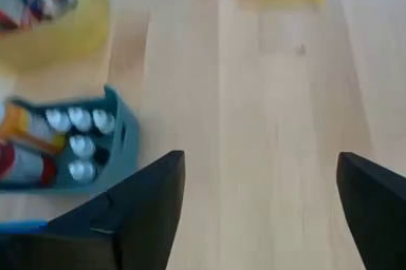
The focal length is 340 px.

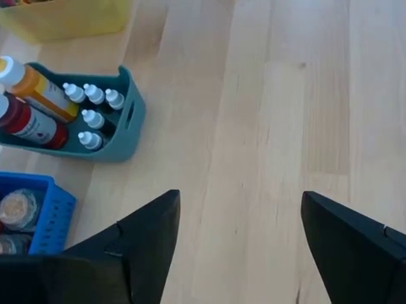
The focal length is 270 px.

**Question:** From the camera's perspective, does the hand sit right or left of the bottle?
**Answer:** right

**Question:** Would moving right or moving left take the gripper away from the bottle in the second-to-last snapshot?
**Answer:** right

